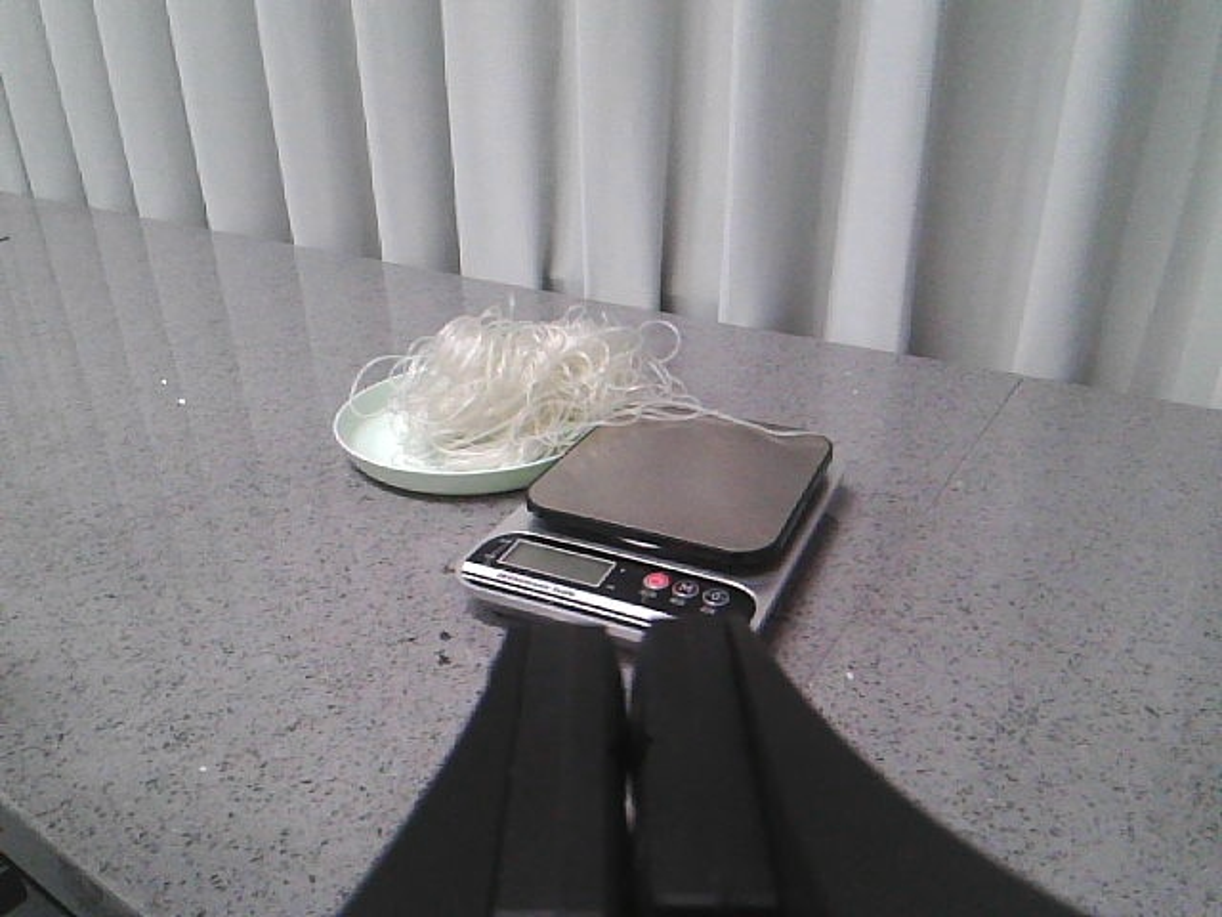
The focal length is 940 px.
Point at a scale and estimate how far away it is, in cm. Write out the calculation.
Location: (659, 520)
Edge pixels: (482, 541), (819, 521)
Apparent size = √((819 − 482)² + (541 − 521)²) = 338 px
True size ≈ 17.4 cm
Distance from the camera = focal length × true size ÷ apparent size = 940 × 17.4 ÷ 338 = 48.4 cm
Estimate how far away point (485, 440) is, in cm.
57.5
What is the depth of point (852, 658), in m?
0.424
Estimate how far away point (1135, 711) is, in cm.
39.3
